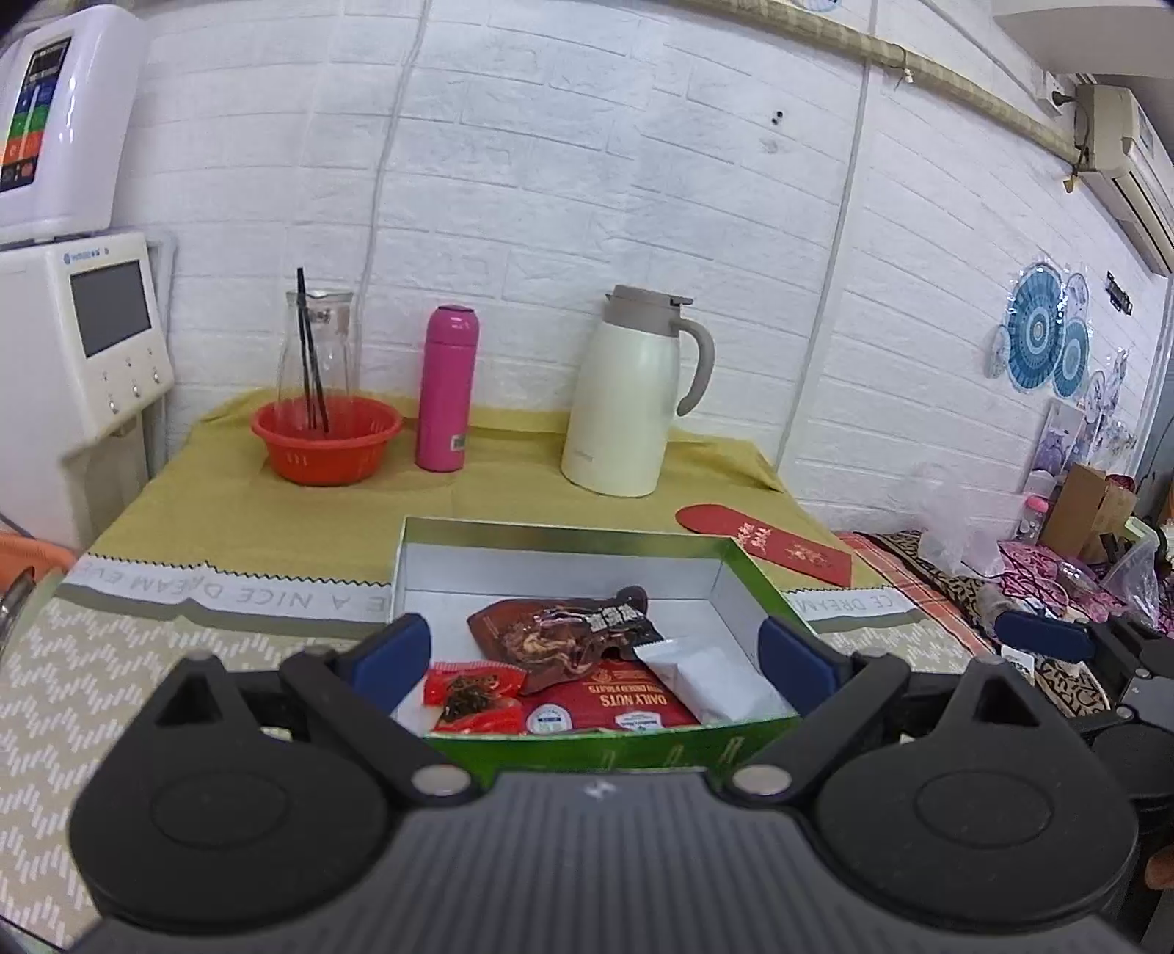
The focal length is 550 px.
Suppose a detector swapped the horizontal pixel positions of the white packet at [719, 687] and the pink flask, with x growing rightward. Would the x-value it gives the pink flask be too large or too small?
too large
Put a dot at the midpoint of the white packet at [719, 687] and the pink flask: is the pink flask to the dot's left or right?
left
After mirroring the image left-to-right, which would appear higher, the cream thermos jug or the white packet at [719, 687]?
the cream thermos jug
